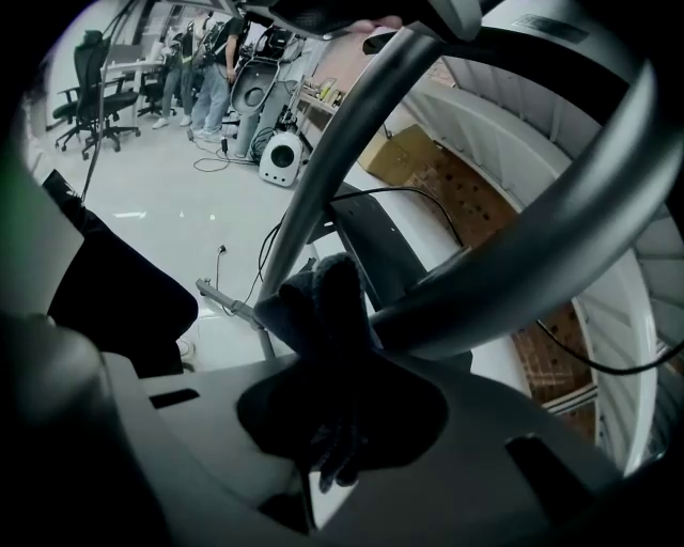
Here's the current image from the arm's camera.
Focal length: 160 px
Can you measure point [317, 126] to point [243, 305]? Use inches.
about 122 in
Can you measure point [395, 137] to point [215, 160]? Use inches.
about 64 in
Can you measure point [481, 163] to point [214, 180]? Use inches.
about 72 in
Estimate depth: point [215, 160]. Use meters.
about 1.10 m
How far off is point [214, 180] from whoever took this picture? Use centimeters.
about 97 cm
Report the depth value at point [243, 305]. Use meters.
about 0.53 m
